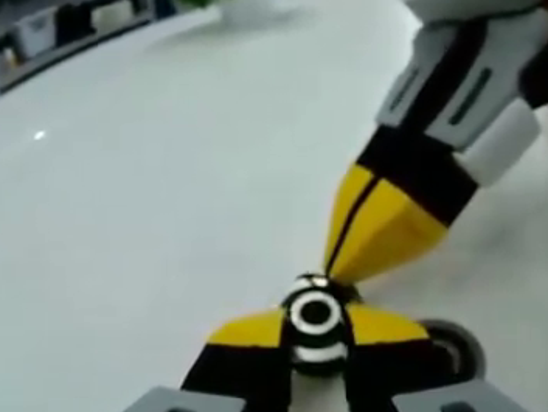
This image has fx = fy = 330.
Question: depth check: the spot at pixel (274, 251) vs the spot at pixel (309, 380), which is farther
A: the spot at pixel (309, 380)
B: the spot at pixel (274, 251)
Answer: B

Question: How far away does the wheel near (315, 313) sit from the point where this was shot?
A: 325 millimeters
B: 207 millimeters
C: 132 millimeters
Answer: C

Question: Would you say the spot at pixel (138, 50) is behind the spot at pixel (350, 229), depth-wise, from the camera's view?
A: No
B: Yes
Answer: B

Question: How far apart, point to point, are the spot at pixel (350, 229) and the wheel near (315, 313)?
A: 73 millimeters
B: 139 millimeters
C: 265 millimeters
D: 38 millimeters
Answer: D

